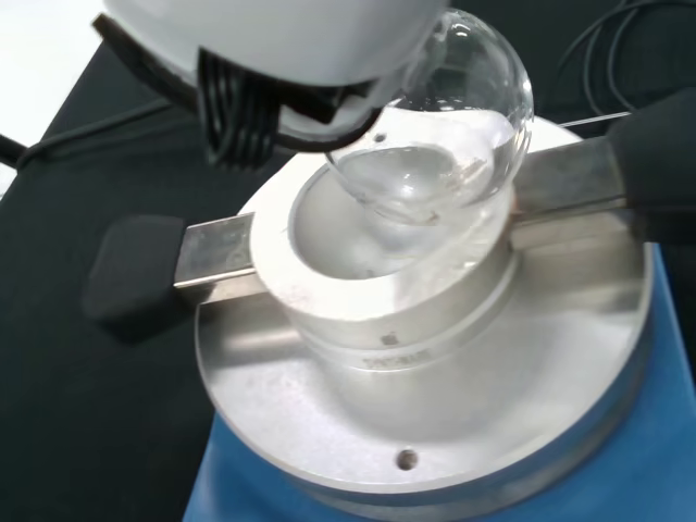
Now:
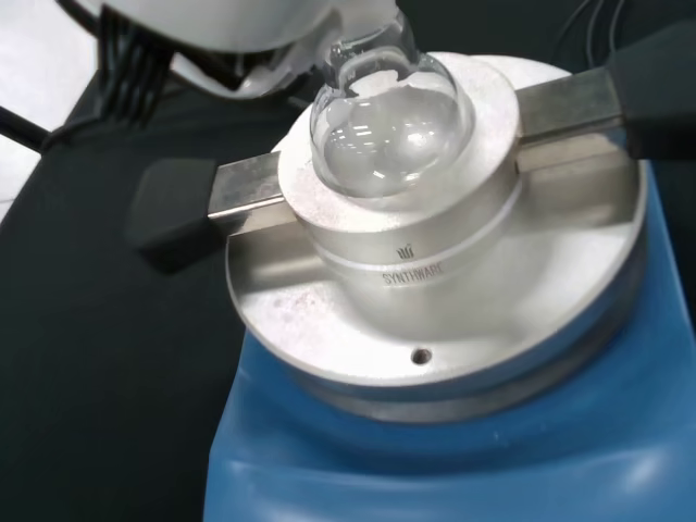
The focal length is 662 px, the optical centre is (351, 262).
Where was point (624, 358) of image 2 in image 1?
[628, 451]
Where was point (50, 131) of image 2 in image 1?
[27, 146]
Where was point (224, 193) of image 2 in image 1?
[192, 258]
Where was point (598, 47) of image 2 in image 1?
[597, 76]
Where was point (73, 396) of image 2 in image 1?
[40, 446]
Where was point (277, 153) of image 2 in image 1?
[251, 216]
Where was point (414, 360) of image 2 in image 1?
[399, 464]
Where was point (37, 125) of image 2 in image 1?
[14, 141]
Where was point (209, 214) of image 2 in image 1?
[175, 283]
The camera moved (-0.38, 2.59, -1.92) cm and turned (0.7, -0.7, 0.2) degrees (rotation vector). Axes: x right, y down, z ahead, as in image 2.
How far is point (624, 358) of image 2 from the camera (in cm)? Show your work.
In image 1: (628, 451)
Lens distortion: small
Without the rotation = (628, 451) rotated by (-0.7, 0.7, -0.2) degrees = (639, 460)
Shift in y = 460 − 358 = 102 px
Pixels from centre = 460 − 262 = 198 px
Depth = (focal length × move down − pixels from centre × move ahead) ÷ shift = (662 × 2.59 − 198 × (-1.92)) ÷ 102 = (1714.58 − (-380.16)) ÷ 102 = 2094.74 ÷ 102 = 20.5 cm
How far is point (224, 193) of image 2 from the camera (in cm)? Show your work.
In image 1: (192, 258)
Lens distortion: small
Without the rotation = (192, 258) rotated by (-0.7, 0.7, -0.2) degrees = (201, 267)
Shift in y = 267 − 193 = 74 px
Pixels from centre = 267 − 262 = 5 px
Depth = (focal length × move down − pixels from centre × move ahead) ÷ shift = (662 × 2.59 − 5 × (-1.92)) ÷ 74 = (1714.58 − (-9.6)) ÷ 74 = 1724.18 ÷ 74 = 23.3 cm
